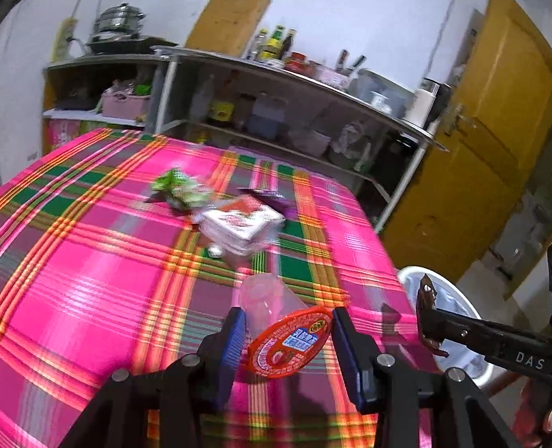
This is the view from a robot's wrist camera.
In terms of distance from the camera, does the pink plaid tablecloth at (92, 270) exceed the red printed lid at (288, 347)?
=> yes
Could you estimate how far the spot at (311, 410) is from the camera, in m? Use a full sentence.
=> The camera is separated from the spot at (311, 410) by 0.127 meters.
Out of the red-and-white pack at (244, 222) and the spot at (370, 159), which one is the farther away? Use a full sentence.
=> Between the red-and-white pack at (244, 222) and the spot at (370, 159), the one lying at greater depth is the spot at (370, 159).
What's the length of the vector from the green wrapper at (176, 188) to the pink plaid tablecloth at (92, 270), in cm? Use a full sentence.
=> The distance of the green wrapper at (176, 188) from the pink plaid tablecloth at (92, 270) is about 11.9 centimeters.
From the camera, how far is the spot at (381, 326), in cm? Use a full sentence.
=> The spot at (381, 326) lies at roughly 21.1 centimeters from the camera.
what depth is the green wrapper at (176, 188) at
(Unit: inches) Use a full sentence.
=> From the lens, the green wrapper at (176, 188) is about 9.5 inches away.
